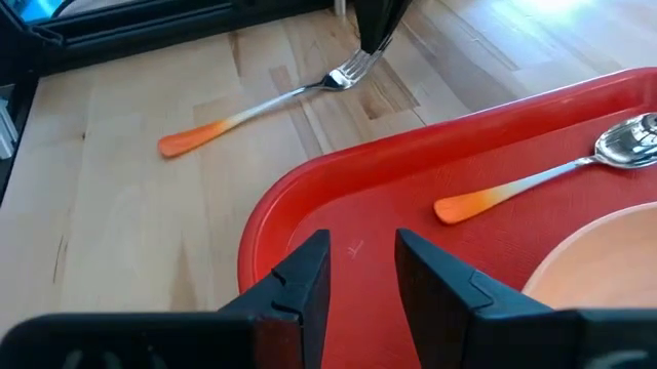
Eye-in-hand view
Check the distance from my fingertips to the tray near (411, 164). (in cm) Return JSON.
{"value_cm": 12.6}
